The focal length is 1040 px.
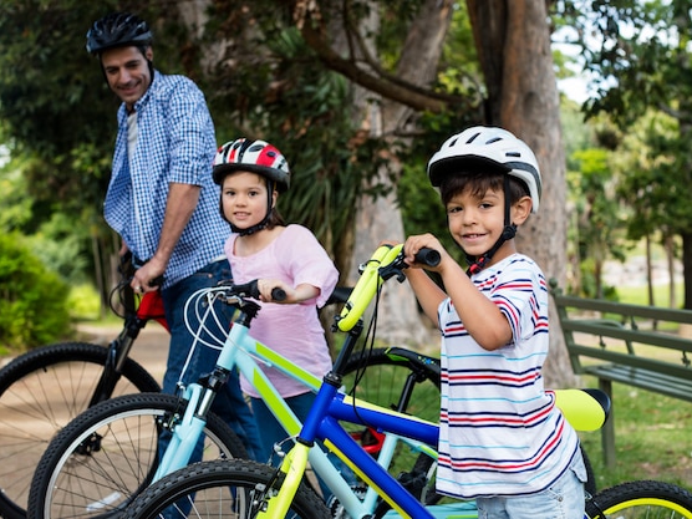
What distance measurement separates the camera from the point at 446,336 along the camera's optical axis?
107 inches

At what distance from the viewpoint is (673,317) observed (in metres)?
4.99

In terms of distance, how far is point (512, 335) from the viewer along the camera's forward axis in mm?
2529

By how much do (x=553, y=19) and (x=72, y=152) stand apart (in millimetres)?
8670

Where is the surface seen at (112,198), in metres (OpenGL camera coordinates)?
(-1.03, 0.27, -4.61)

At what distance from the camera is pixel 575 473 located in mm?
2755

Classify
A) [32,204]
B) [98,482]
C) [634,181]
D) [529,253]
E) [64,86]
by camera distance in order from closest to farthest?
[98,482] < [529,253] < [64,86] < [634,181] < [32,204]

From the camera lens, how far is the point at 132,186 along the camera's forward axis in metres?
4.47

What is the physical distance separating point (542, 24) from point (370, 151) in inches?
69.1

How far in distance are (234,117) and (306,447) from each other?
709cm

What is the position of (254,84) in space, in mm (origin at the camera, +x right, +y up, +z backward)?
(-800, 1535, -9103)

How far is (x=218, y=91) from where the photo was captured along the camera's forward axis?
9.23 meters

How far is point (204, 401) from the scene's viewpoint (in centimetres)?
336

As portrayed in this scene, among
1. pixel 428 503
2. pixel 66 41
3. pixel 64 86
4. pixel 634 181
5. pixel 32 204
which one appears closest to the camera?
pixel 428 503

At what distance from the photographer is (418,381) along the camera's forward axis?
12.6 ft

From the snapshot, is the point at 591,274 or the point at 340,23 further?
the point at 591,274

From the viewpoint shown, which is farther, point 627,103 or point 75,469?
point 627,103

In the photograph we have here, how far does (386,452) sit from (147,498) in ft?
3.61

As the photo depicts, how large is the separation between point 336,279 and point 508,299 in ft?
3.70

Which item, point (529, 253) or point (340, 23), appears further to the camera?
point (340, 23)

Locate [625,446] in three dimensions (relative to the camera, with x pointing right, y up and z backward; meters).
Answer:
(2.05, -1.37, -7.64)

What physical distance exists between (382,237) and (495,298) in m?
13.5

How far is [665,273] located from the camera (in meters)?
63.1
